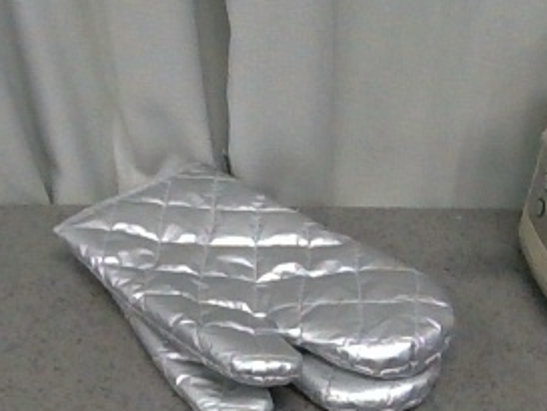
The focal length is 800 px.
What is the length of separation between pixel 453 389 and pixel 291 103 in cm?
24.6

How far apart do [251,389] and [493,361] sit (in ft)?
0.567

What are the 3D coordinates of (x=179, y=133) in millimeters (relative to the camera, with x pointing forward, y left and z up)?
(643, 76, 58)

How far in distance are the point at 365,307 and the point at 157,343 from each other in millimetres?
133

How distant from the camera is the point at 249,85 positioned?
0.606m

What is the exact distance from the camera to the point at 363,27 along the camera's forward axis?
618 millimetres

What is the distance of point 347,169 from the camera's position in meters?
0.681

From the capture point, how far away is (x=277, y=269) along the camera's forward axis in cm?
55.5

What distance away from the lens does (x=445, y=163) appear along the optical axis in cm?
67.8

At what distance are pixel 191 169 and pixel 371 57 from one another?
0.550ft

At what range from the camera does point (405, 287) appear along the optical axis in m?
0.515

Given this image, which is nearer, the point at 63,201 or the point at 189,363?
the point at 189,363

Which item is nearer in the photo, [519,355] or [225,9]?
[519,355]

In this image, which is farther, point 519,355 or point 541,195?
point 541,195

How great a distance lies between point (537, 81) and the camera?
638 millimetres

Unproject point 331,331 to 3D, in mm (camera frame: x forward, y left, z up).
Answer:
(485, -35, -76)

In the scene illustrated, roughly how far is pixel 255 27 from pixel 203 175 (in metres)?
0.127

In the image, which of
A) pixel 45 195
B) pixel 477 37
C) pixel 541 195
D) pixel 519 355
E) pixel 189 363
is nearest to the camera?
pixel 189 363

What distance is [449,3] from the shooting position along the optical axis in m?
0.607

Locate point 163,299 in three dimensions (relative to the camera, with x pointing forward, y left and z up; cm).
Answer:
(50.8, 7.1, -6.0)

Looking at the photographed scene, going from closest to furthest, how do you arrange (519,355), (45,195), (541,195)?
(519,355), (541,195), (45,195)

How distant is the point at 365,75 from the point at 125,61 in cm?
18.8

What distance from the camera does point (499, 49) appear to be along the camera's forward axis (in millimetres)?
623
